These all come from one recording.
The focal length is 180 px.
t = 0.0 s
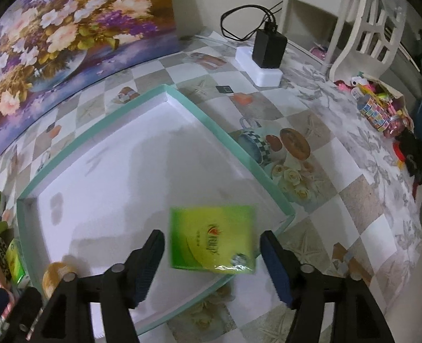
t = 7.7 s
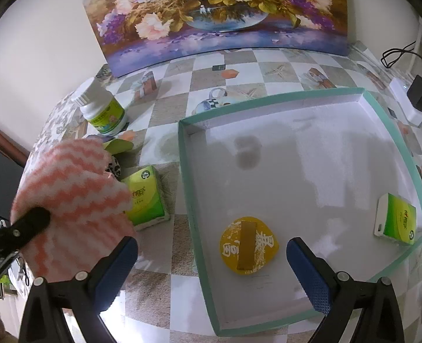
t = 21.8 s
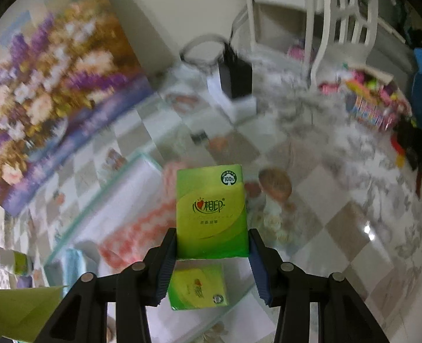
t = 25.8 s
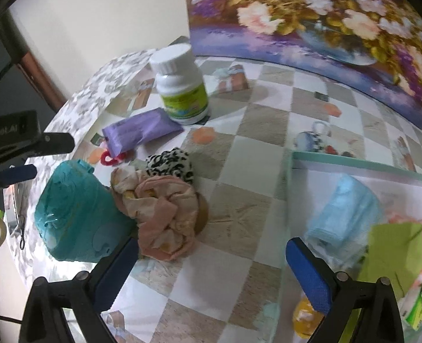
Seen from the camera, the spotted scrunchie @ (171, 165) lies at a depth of 16.8 centimetres.
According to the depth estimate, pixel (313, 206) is 15.9 centimetres from the camera.
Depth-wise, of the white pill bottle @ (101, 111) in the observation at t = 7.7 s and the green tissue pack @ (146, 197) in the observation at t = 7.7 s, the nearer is the green tissue pack.
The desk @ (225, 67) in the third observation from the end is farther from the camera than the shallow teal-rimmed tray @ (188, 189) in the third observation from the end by 11.6 centimetres.
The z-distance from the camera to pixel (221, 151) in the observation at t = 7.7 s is 20.9 centimetres.
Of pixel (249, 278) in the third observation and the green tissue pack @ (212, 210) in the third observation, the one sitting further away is pixel (249, 278) in the third observation.
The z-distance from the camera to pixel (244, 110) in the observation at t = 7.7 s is 21.1 centimetres.
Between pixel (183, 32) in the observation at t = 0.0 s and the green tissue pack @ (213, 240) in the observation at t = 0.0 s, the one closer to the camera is the green tissue pack @ (213, 240) in the observation at t = 0.0 s.
